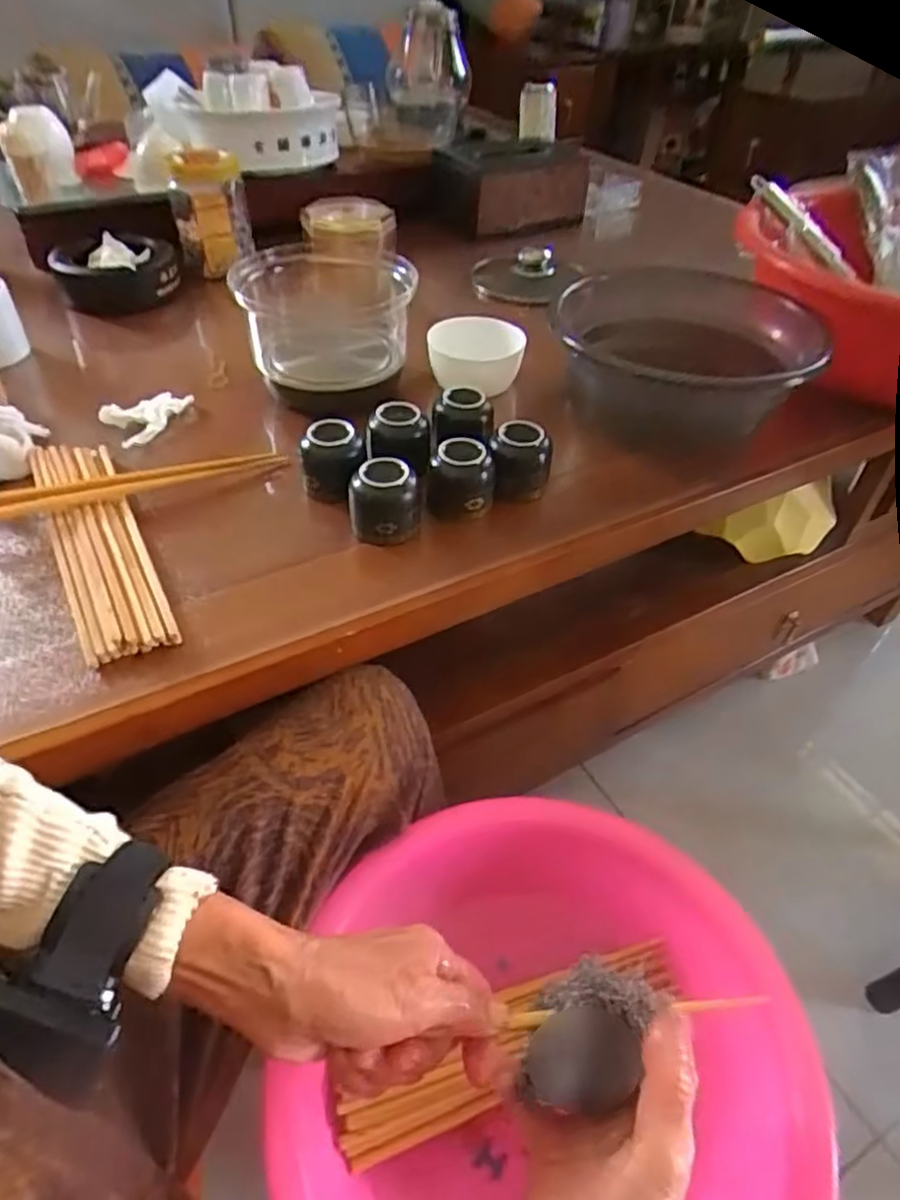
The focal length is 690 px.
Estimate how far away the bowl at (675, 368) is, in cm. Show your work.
Edge pixels: (553, 326), (832, 351)
Actual size ≈ 26.0 cm
Size in the image = √((832 − 553)² + (351 − 326)²) = 280 px
Distance = focal length × actual size / size in the image = 690 × 26.0 / 280 = 64.1 cm
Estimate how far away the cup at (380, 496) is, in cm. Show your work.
Edge pixels: (384, 457), (384, 546)
Actual size ≈ 6.7 cm
Size in the image = 546 − 457 = 89 px
Distance = focal length × actual size / size in the image = 690 × 6.7 / 89 = 51.9 cm
